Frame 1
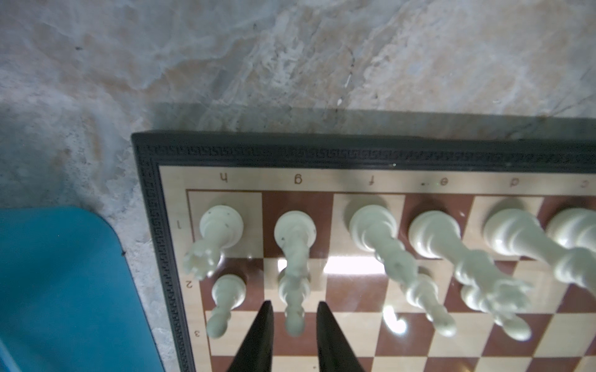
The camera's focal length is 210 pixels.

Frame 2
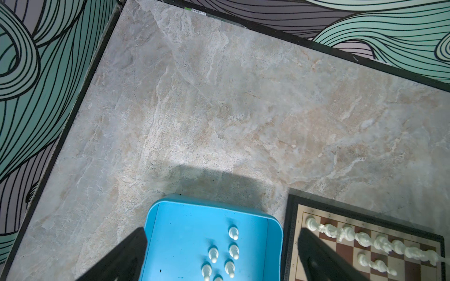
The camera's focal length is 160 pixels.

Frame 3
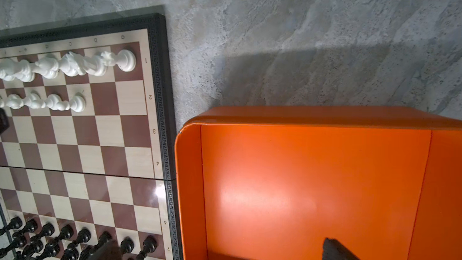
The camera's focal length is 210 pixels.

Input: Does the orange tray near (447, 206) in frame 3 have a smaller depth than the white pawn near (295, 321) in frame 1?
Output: no
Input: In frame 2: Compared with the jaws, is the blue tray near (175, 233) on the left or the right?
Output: left
